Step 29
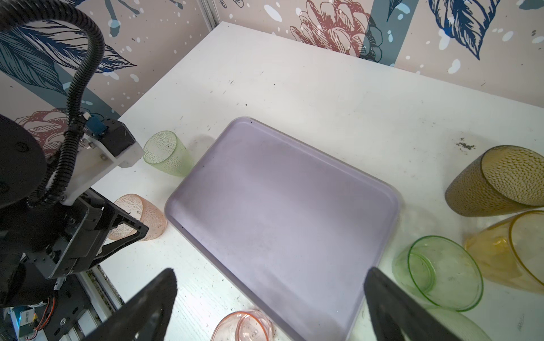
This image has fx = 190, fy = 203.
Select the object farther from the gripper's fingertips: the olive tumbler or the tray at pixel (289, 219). the olive tumbler
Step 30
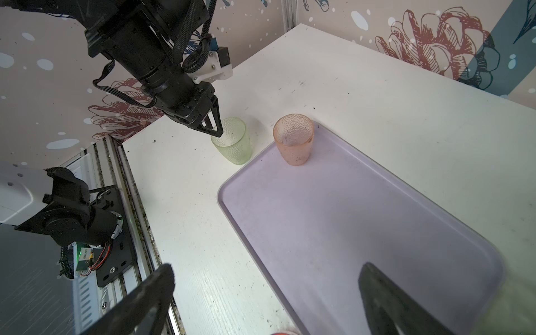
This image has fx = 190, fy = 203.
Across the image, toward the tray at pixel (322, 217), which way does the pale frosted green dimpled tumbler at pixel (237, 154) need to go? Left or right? right
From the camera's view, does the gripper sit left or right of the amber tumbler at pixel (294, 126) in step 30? left
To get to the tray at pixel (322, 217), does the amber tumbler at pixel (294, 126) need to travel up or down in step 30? down
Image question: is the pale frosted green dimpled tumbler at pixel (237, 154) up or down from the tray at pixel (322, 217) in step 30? up
